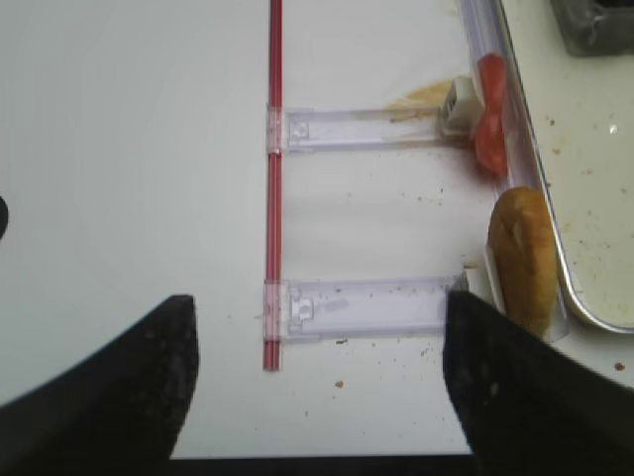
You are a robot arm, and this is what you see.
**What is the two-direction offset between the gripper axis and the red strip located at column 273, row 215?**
left 1.2 in, then down 2.3 in

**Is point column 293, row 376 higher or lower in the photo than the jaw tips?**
lower

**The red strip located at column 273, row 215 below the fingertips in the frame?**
no

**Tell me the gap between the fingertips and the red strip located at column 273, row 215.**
approx. 9.2 in

